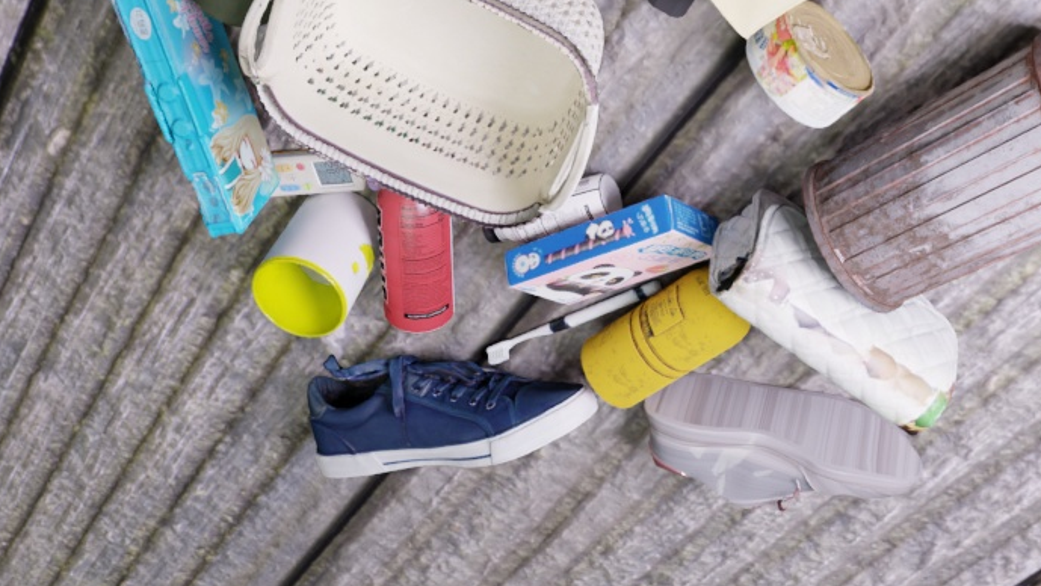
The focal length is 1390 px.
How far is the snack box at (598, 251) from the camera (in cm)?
110.4
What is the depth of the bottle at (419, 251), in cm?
115.2
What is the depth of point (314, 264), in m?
1.125
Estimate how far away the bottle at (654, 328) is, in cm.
113.7
